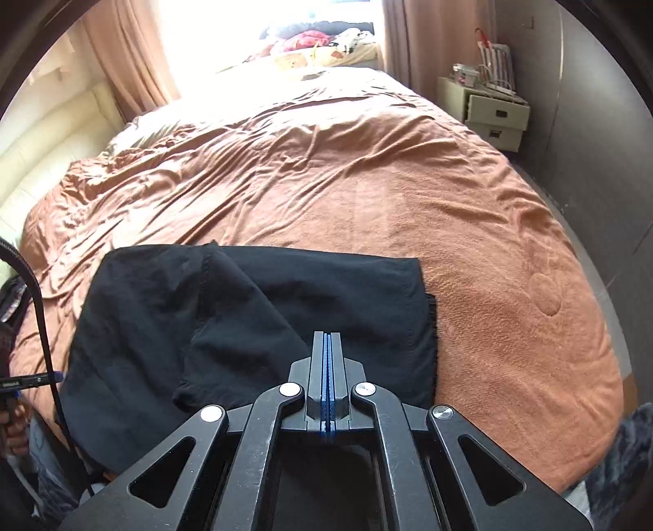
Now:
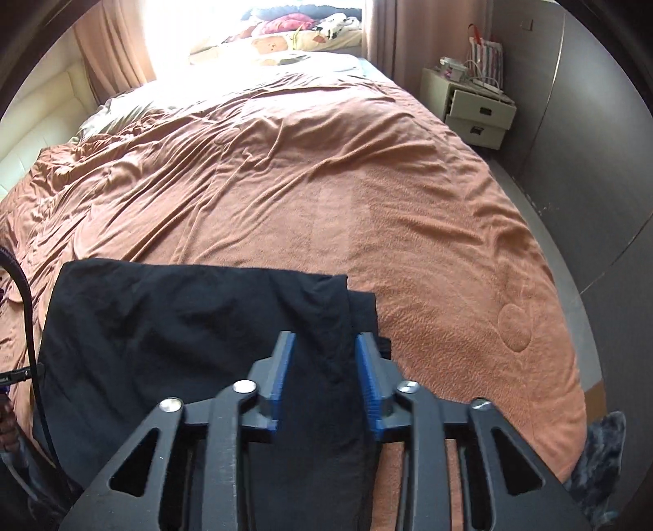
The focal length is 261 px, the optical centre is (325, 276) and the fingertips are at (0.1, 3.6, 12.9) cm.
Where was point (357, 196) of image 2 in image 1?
[391, 186]
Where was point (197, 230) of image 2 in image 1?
[243, 220]
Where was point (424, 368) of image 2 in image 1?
[466, 327]
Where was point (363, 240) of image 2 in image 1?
[400, 221]
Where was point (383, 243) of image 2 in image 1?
[419, 223]
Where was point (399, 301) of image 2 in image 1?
[438, 269]
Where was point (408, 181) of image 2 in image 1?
[435, 174]
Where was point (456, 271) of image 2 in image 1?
[486, 245]
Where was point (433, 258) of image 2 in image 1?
[464, 234]
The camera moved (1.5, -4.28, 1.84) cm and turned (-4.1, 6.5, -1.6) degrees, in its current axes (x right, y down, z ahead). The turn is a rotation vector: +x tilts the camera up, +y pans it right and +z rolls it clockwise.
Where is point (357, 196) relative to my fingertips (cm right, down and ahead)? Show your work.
Match in image 1: (391, 186)
Lens distortion: too large to triangulate
Depth ≈ 29.8 cm
Right of the camera ≈ 3.8 cm
Down from the camera ≈ -9.5 cm
From the fingertips = (right, down, depth) − fingertips = (3.8, -9.5, 29.8) − (0.1, 3.6, 12.9) = (3.7, -13.1, 16.9) cm
Would closing now pinch that exact spot? no
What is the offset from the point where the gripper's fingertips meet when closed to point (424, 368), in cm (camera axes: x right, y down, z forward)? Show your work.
Match in image 1: (466, 327)
Lens distortion: noticeable, but triangulation still works here
Without the rotation = (466, 327) rotated by (4.1, -6.5, 1.6) degrees = (427, 309)
Disparity in y = 309 − 368 = -59 px
Pixels from centre = 309 − 276 = 33 px
Depth = (focal length × move down − pixels from centre × move ahead) ÷ disparity = (261 × (-4.28) − 33 × 1.84) ÷ (-59) = (-1117.08 − 60.72) ÷ (-59) = -1177.8 ÷ (-59) = 20.0 cm
Right of the camera ≈ 8.4 cm
Down from the camera ≈ 7.8 cm
From the fingertips = (right, down, depth) − fingertips = (8.4, 7.8, 20.0) − (0.1, 3.6, 12.9) = (8.3, 4.2, 7.1) cm
Would closing now pinch that exact spot? no
